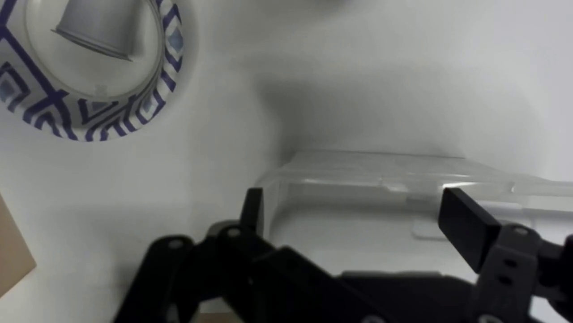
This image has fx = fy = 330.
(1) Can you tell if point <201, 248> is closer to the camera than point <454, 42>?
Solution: Yes.
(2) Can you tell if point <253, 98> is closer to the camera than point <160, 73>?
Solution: No.
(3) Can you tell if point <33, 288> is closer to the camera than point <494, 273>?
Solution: No.
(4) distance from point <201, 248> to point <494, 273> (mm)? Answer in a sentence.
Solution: Taking depth into account, point <201, 248> and point <494, 273> are 89 millimeters apart.
